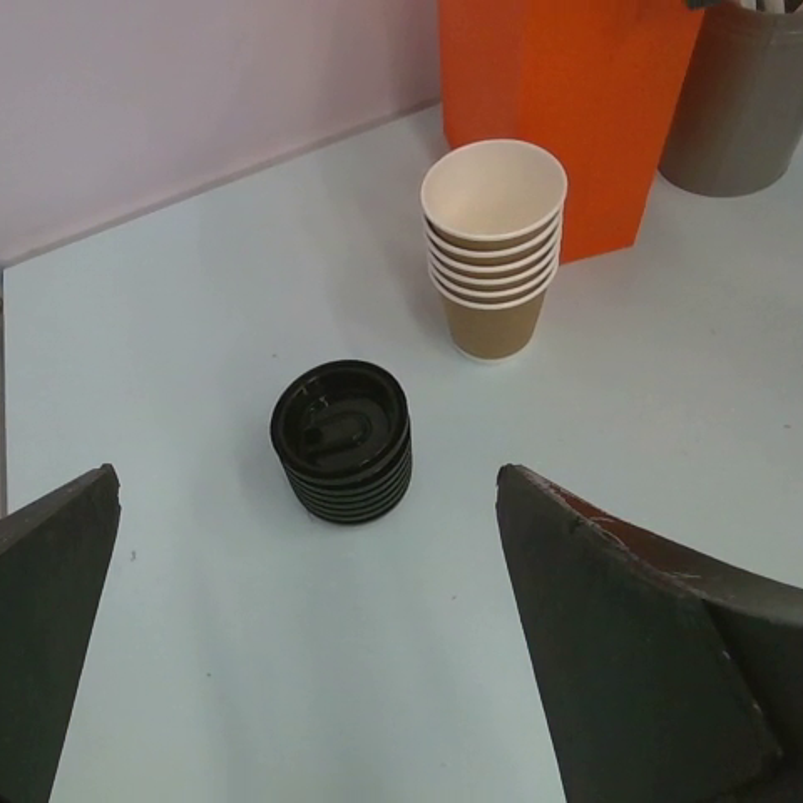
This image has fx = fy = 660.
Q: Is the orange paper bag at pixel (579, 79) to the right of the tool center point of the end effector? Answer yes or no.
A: yes
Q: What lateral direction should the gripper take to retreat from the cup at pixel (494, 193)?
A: left
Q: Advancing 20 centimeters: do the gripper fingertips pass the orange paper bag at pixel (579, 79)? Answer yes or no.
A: no
